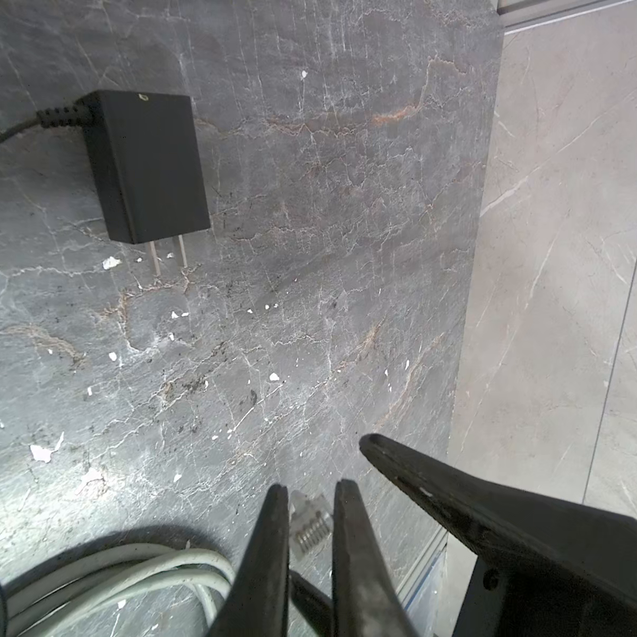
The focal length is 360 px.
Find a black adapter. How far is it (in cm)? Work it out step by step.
Position in the image: (138, 134)
Edges: (93, 172), (198, 151)
Span in pixels = √((198 - 93)² + (172 - 151)²) = 107 px
Actual span ≈ 3.9 cm
Distance from the camera = focal length × actual span / span in pixels = 360 × 3.9 / 107 = 13.1 cm
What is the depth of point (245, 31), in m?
0.180
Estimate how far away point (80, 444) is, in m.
0.154
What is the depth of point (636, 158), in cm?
43.5
